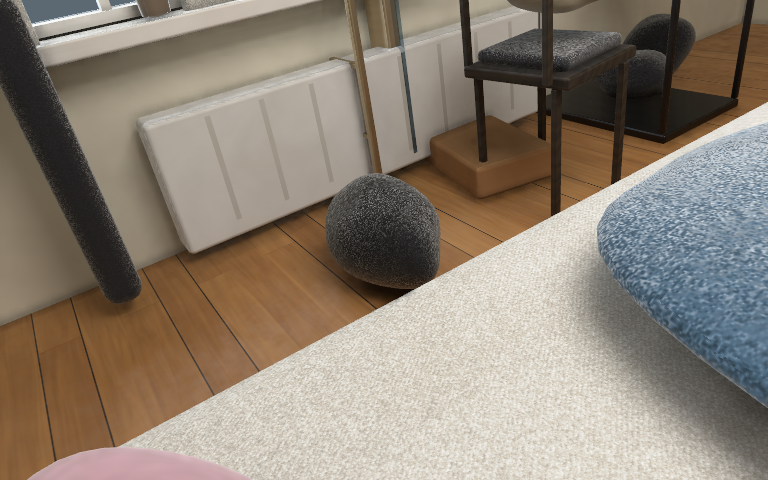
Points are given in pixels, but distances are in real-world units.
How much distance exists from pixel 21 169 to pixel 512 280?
5.560 feet

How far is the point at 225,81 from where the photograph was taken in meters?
2.07

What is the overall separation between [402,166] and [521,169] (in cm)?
52.0

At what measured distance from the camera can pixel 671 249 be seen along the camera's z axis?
0.64 metres

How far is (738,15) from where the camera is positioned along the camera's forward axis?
148.64 inches

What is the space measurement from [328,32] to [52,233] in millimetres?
1246

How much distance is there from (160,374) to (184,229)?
58.9cm

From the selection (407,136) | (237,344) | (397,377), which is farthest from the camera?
(407,136)

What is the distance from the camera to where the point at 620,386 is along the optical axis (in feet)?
2.09

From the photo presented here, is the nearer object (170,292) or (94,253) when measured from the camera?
(94,253)

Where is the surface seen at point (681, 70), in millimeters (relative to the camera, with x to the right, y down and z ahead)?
(1673, -953, 3174)

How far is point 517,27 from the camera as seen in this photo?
252.4 cm

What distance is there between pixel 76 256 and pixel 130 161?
15.32 inches

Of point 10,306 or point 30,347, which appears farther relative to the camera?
point 10,306

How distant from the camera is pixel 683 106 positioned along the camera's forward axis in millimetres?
2616

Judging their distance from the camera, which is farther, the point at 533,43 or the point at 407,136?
the point at 407,136

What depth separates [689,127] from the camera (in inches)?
96.49

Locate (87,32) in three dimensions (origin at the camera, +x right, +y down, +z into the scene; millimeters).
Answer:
(-911, -638, 1735)

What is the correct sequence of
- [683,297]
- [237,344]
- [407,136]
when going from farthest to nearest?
[407,136] → [237,344] → [683,297]

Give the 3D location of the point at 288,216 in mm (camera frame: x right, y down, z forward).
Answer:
(-395, -97, 2337)

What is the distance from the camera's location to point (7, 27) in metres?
1.40

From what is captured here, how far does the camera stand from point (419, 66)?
2.31 m

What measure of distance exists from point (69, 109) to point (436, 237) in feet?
4.12
